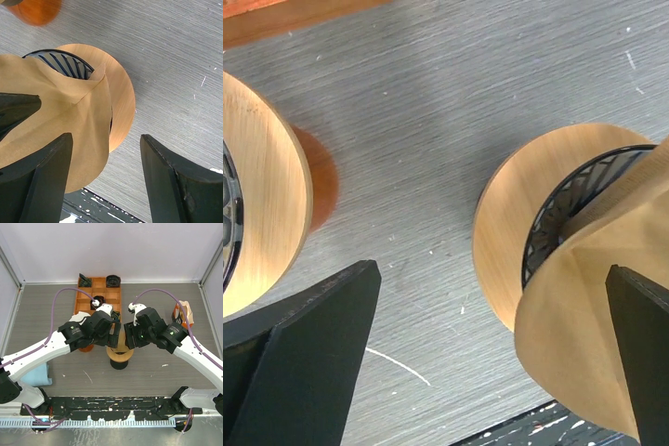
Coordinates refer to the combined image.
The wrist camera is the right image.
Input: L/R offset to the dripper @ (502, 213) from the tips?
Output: 0.005 m right
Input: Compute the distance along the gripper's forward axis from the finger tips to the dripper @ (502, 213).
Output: 0.047 m
